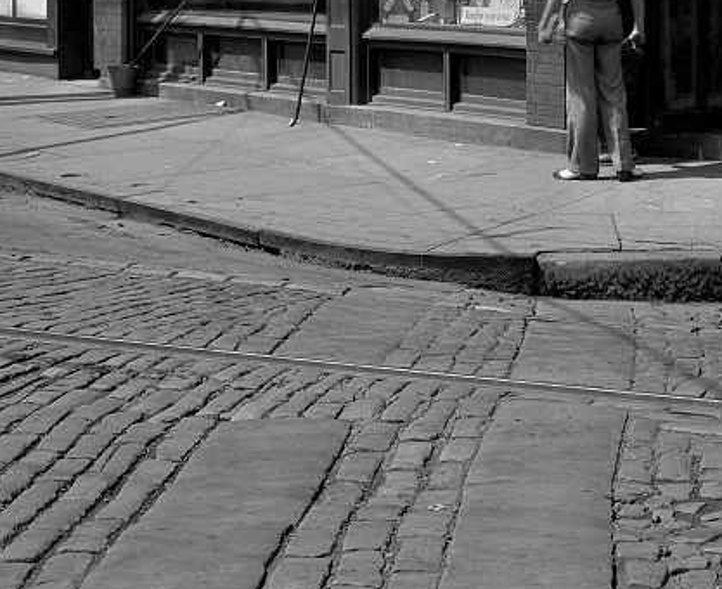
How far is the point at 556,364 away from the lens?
9088 millimetres

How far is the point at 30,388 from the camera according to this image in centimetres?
835

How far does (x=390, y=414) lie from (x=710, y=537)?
1.86 metres

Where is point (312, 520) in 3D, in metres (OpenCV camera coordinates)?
(-0.14, 0.66, 6.56)

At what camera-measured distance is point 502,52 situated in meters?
16.1

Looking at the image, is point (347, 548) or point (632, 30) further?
point (632, 30)

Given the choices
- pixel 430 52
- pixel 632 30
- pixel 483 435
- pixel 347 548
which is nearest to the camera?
pixel 347 548

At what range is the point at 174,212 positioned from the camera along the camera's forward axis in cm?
1340

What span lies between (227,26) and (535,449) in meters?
12.0

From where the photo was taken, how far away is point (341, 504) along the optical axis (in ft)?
22.1

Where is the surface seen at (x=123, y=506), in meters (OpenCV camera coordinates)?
(-0.71, 0.63, 6.69)

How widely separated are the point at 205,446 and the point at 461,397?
1260 mm

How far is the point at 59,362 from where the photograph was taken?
8.84m

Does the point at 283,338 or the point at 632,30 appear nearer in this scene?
the point at 283,338

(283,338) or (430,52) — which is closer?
(283,338)

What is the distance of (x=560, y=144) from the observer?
1552 centimetres

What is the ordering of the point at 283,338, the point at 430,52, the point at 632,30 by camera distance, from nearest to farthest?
1. the point at 283,338
2. the point at 632,30
3. the point at 430,52

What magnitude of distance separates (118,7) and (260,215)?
756 centimetres

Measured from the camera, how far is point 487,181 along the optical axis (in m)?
14.3

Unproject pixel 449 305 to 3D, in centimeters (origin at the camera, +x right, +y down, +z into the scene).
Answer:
(42, 5, 1066)

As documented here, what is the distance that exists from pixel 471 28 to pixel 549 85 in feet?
3.93

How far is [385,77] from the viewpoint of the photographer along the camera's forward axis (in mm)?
17340

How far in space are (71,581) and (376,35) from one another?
457 inches
